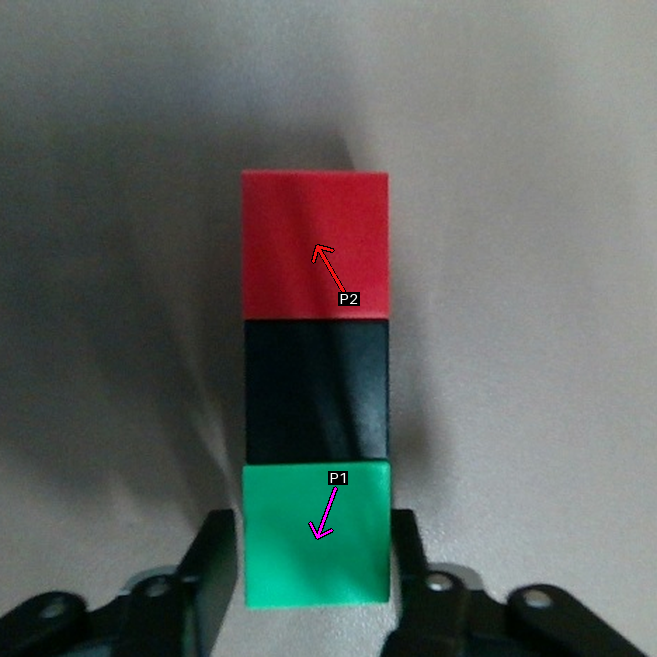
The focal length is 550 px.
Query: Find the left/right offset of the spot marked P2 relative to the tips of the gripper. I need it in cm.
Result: 0.4 centimeters right
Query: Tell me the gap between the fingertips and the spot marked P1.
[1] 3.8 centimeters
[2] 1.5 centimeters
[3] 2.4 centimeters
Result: 1
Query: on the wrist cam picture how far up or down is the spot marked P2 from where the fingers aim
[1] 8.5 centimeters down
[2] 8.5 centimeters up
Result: 2
